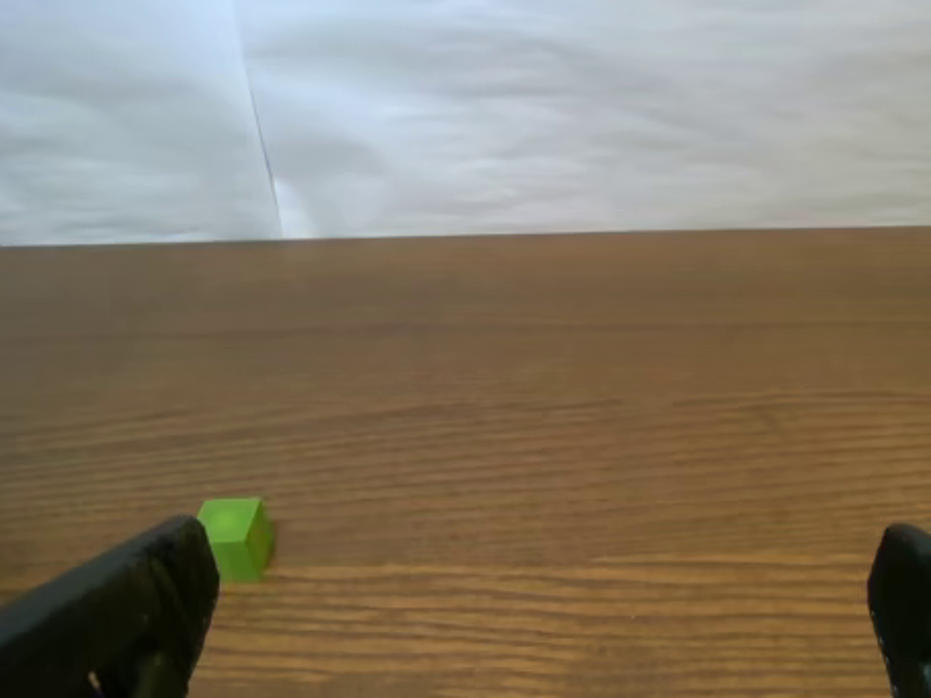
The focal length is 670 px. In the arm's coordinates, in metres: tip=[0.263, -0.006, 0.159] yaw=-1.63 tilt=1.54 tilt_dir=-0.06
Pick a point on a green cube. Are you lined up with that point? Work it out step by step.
Green cube: pixel (236, 534)
Spot straight below the gripper: below the picture
Error right in the picture ≈ -0.139 m
Error up in the picture ≈ 0.141 m
Picture right, in the arm's axes = (cos(yaw), sin(yaw)) = (cos(-1.63), sin(-1.63)) = (-0.059, -0.998)
Picture up, in the arm's axes = (-sin(yaw), cos(yaw)) = (0.998, -0.059)
Move = error right × picture right + error up × picture up = -0.139 × (-0.059, -0.998) + 0.141 × (0.998, -0.059) = (0.149, 0.130) m
New position = tip + move = (0.263, -0.006) + (0.149, 0.130) = (0.412, 0.124) m
Length of the move = √(0.149² + 0.130²) = 0.198 m
Lined up (within 0.02 m)? 0.198 ≥ 0.02, so no
